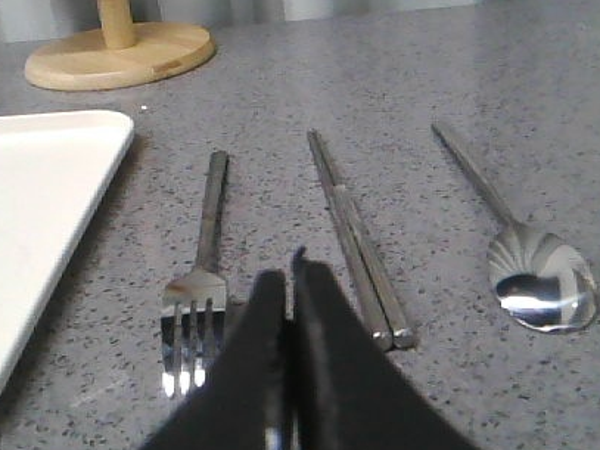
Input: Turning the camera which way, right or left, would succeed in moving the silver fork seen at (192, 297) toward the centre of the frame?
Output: left
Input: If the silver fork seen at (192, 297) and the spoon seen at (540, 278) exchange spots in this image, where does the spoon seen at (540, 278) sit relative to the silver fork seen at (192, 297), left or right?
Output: left
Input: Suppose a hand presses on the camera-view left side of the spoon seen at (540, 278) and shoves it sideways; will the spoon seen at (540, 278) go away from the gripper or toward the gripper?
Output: away from the gripper
